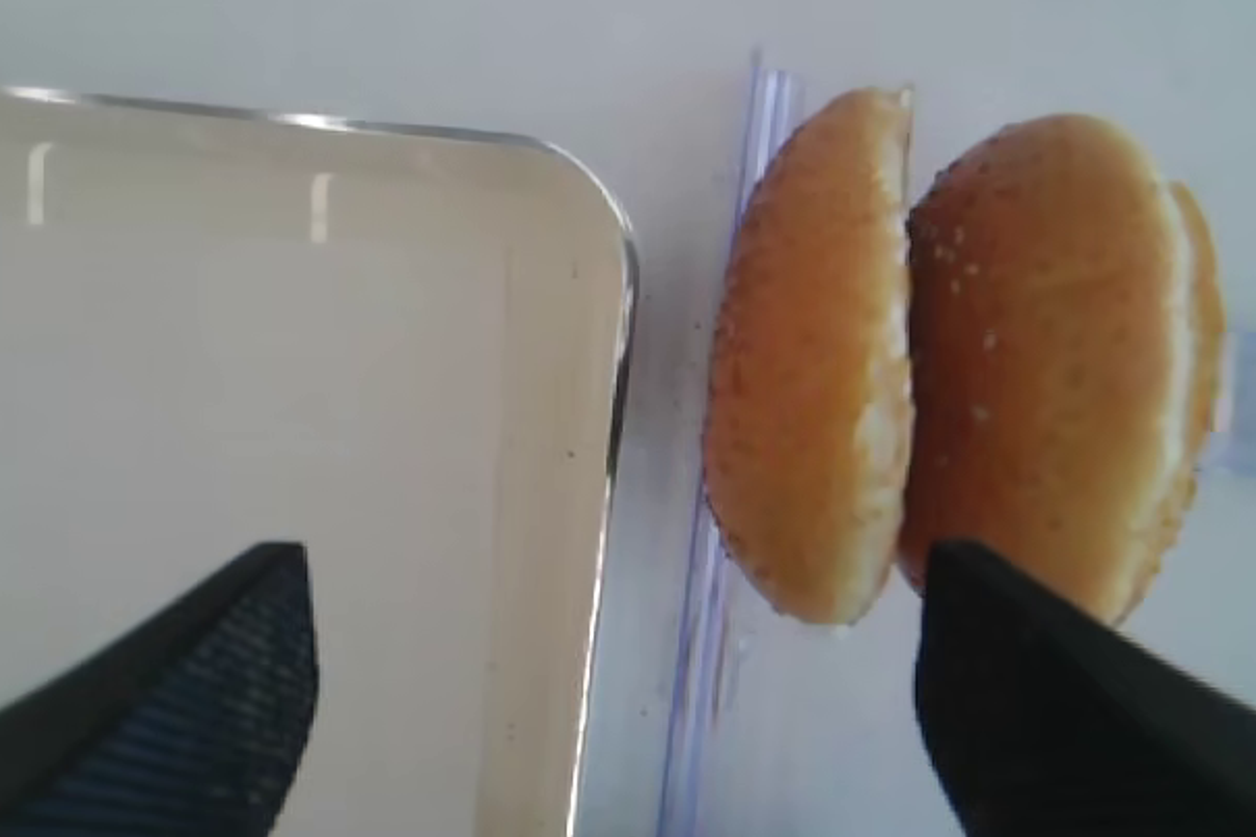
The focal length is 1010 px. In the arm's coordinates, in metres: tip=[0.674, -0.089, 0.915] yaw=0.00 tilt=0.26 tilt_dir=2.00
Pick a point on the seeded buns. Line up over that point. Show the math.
Seeded buns: pixel (924, 360)
Going straight down, the gripper lands at: (669, 433)
Gap right in the image: about 0.045 m
Gap up in the image: about 0.026 m
Image right, in the arm's axes = (cos(yaw), sin(yaw)) = (cos(0.00), sin(0.00)) = (1.000, 0.000)
Image up, in the arm's axes = (-sin(yaw), cos(yaw)) = (0.000, 1.000)
Move = gap right * image right + gap up * image up = 0.045 * (1.000, 0.000) + 0.026 * (0.000, 1.000) = (0.045, 0.026) m
New position = tip + move = (0.674, -0.089) + (0.045, 0.026) = (0.719, -0.063) m
Distance to move = sqrt(0.045^2 + 0.026^2) = 0.052 m
Lined up before the move (within 0.02 m)? 0.052 >= 0.02, so no
